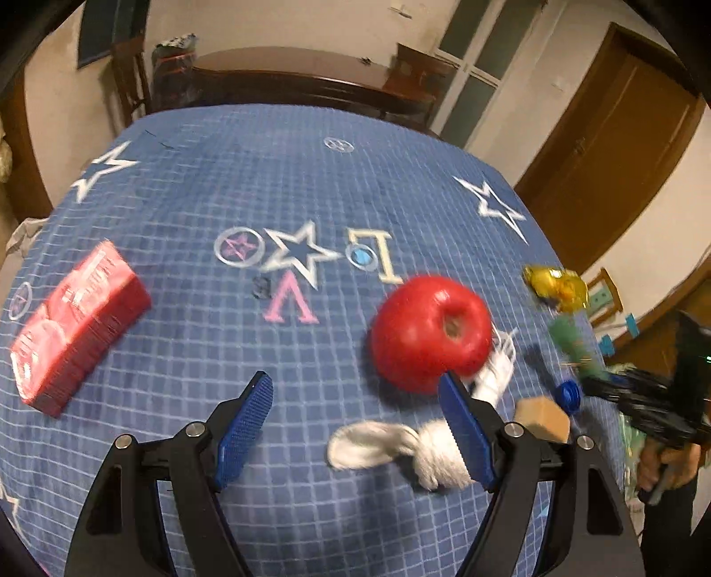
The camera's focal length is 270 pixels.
**Question:** So how far is the spot at pixel (199, 382) from the red apple @ (429, 333)? Reply in plain English.
**Answer:** A straight line from the spot at pixel (199, 382) to the red apple @ (429, 333) would be 138 millimeters long.

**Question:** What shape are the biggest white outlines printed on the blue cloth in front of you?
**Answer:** They are five-pointed stars.

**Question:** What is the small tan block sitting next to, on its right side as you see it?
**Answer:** A round blue cap

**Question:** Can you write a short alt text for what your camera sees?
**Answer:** A robot gripper reaches over a cloth-covered table holding an apple, a red box, a knotted white cloth and other small items.

